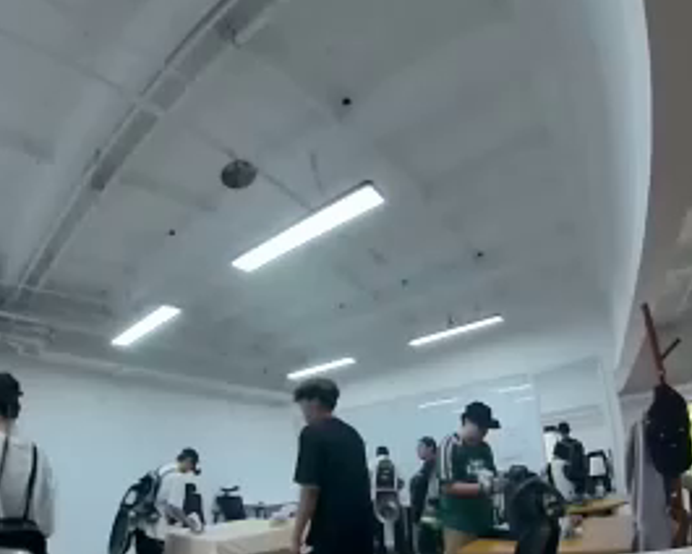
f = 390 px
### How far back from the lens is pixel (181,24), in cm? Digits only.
190.4

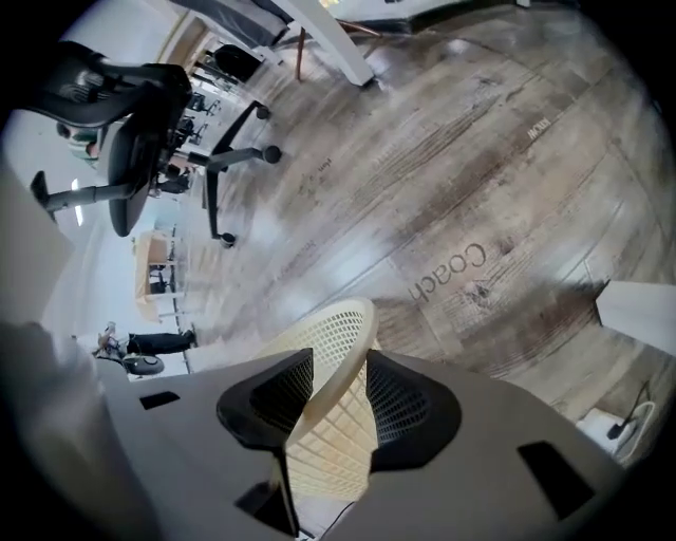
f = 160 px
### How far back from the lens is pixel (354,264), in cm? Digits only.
30.9

